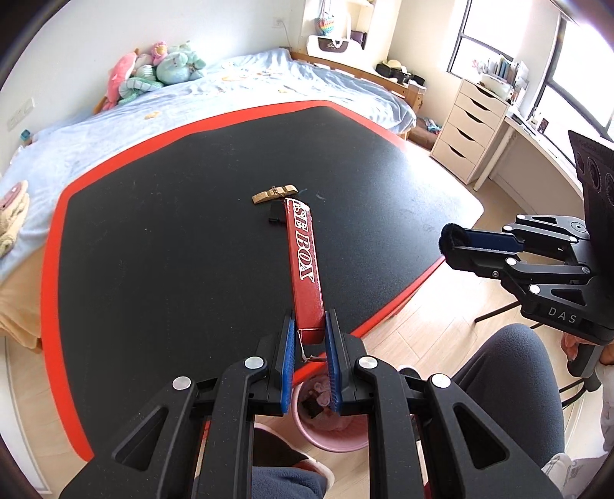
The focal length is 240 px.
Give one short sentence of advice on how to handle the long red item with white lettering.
Hold it by its narrow sides with light pressure so it isn't crushed.
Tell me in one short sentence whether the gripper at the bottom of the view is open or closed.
It is closed around the end of an object.
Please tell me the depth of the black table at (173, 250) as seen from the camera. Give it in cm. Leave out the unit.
23.3
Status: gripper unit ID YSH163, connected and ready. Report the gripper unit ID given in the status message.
YSH163
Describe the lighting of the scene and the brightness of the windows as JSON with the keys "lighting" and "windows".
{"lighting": "bright", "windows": "overexposed"}
